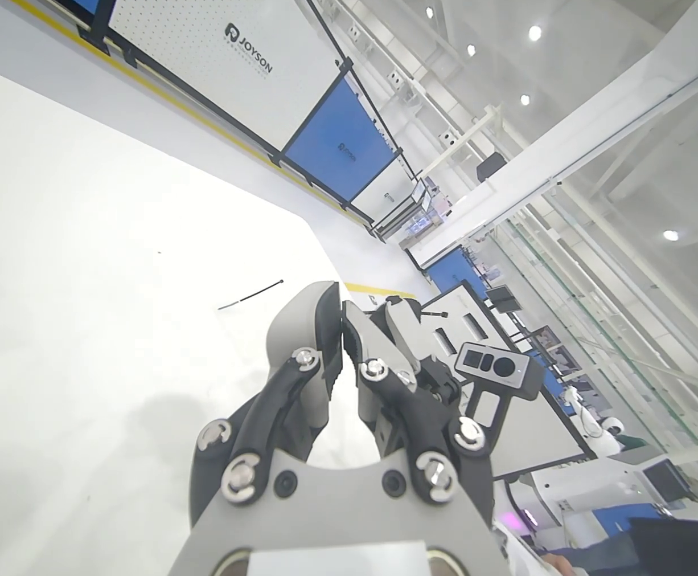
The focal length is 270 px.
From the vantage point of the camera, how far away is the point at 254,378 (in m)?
0.295

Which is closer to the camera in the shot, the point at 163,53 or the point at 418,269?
the point at 163,53

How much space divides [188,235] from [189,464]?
27.4cm

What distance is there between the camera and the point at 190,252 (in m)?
0.332

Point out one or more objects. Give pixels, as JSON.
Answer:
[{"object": "held zip tie", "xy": [436, 312]}]

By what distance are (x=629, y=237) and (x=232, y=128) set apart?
202.99 inches

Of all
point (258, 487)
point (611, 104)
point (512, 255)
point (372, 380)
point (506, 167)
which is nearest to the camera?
point (258, 487)

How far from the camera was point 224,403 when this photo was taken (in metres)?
0.250

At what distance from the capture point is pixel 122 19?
1366 millimetres

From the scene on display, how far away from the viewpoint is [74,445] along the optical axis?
0.155m

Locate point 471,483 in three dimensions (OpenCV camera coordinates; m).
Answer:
(0.030, 0.048, 0.061)

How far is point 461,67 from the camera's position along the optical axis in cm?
475.1

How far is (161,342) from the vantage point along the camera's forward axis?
9.40 inches

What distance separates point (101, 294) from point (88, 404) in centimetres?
9.9

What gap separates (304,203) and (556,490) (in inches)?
128.80

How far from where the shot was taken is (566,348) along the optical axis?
4.153 m

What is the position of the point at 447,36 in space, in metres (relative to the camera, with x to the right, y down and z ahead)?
(1.653, -4.225, 4.528)

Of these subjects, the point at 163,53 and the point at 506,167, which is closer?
the point at 163,53
